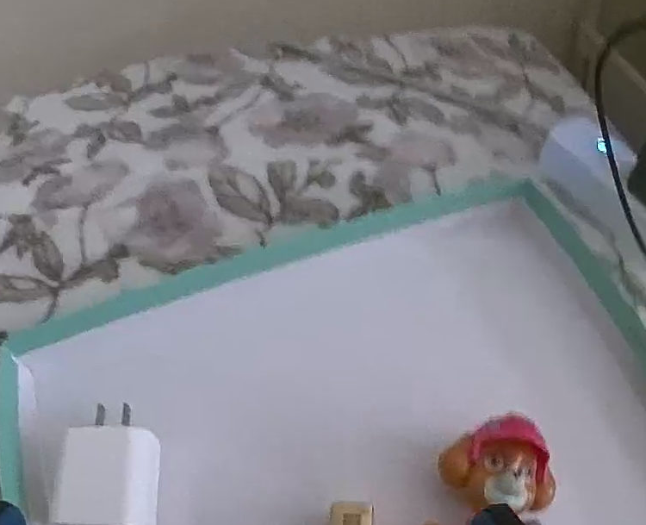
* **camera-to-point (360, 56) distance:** 16 in
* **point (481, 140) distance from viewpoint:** 14 in
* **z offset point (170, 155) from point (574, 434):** 5 in
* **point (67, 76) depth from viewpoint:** 18 in
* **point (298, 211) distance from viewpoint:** 12 in
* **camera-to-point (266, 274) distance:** 10 in
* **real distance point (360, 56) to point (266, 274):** 10 in
